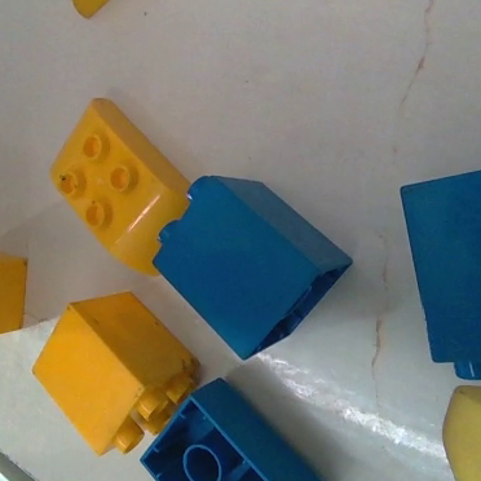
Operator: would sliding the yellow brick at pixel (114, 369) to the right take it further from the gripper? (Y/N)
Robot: N.
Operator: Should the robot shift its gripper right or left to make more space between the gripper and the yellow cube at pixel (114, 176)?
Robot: Right.
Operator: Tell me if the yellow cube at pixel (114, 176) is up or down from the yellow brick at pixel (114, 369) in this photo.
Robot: Up.
